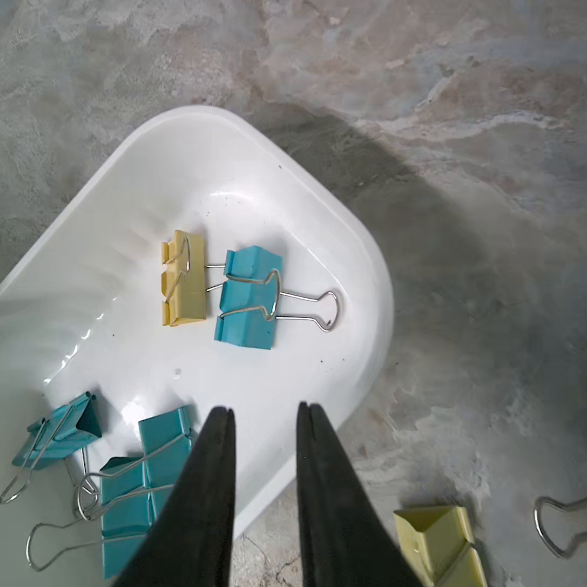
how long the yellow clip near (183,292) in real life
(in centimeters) ~5.2 cm
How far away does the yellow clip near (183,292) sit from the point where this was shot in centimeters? ~21.4 cm
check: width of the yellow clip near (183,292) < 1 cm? no
